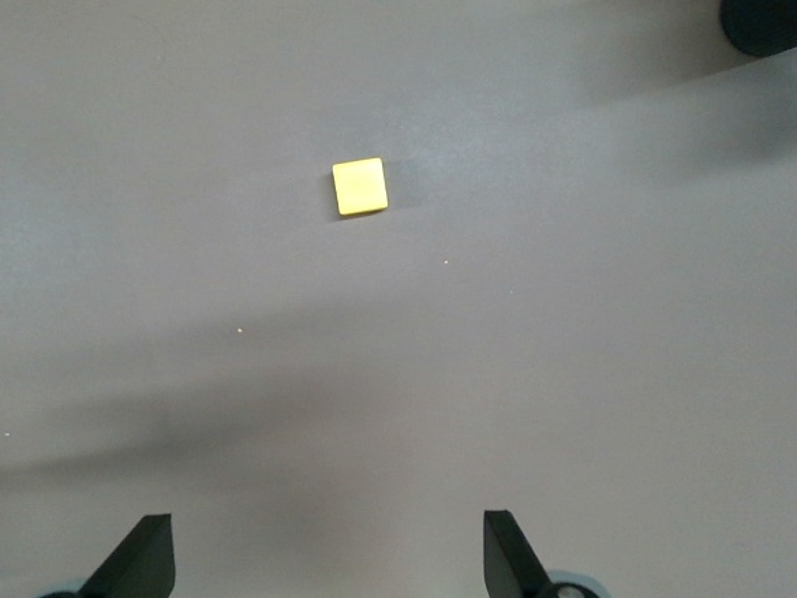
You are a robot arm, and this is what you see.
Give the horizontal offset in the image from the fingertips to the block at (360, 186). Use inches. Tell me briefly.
Just about 0.5 inches to the right.
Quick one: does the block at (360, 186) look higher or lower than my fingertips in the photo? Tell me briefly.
The block at (360, 186) is higher in the photo.
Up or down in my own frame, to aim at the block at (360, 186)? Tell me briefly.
Up.
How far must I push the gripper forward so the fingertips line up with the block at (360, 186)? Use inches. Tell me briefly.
Estimated 15.3 inches.
